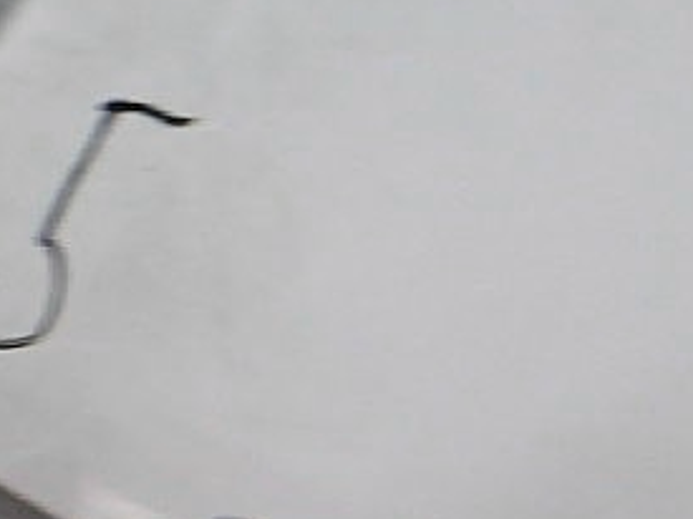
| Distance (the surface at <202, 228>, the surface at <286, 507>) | 8.5 centimetres |
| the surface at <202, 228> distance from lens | 34.6 centimetres |
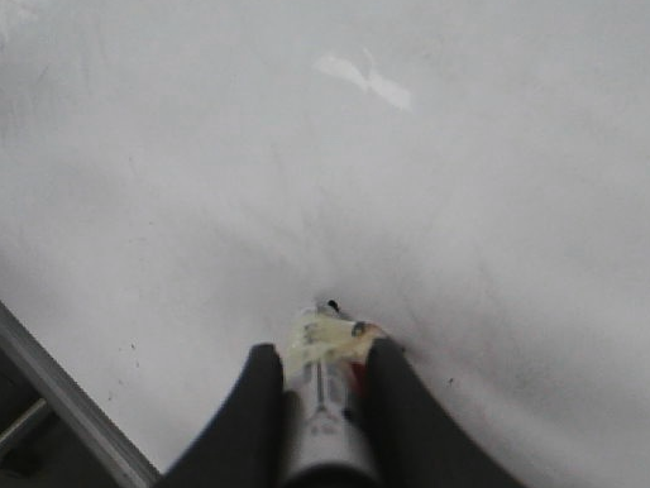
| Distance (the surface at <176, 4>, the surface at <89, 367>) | 16.6 centimetres |
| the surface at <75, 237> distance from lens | 28.3 centimetres |
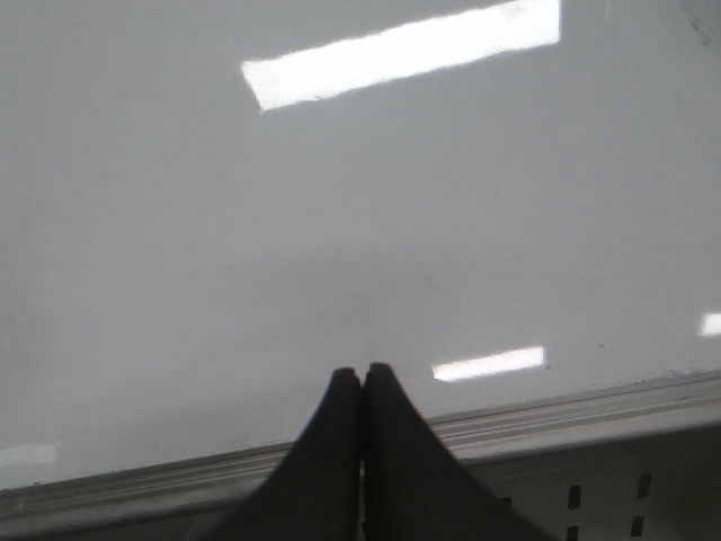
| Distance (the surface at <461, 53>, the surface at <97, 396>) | 21.9 centimetres |
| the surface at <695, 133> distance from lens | 24.2 centimetres |
